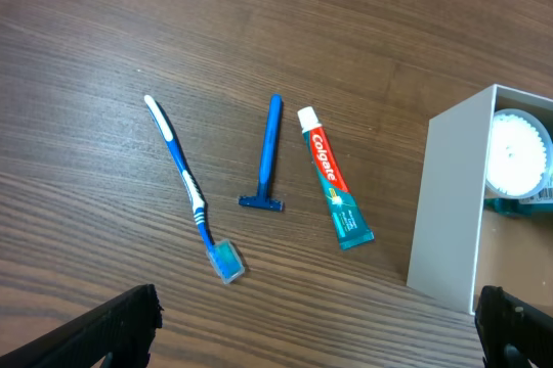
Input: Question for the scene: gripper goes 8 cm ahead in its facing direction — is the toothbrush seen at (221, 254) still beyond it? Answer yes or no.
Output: Yes.
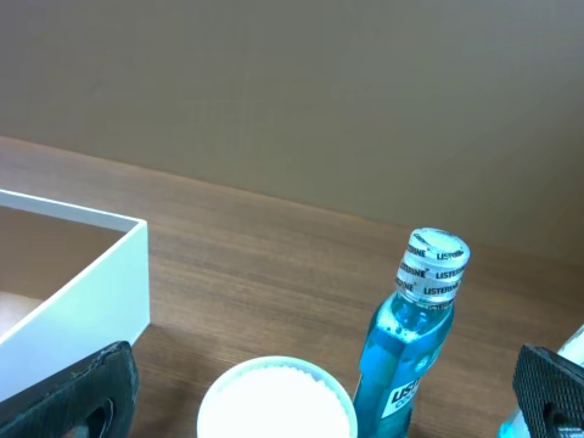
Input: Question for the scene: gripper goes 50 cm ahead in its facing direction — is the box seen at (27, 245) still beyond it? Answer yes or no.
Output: No.
